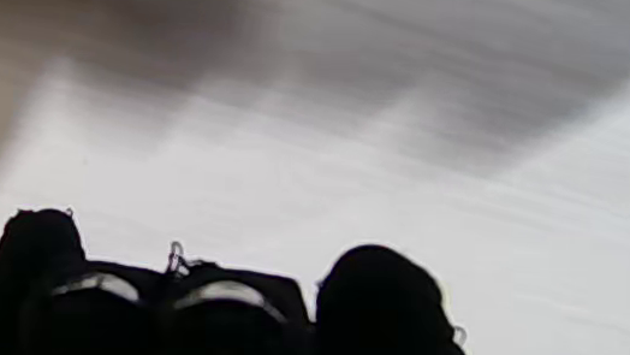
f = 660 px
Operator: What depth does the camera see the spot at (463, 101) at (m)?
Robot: Looks like 0.132 meters.
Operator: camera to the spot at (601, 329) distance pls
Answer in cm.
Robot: Looks like 25.1 centimeters.
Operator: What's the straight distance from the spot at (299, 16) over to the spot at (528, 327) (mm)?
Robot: 191 millimeters
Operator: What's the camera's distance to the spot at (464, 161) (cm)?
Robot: Roughly 15.2 centimeters.
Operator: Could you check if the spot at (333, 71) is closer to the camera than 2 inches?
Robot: no
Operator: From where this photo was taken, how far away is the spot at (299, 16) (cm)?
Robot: It's 11.3 centimeters away.
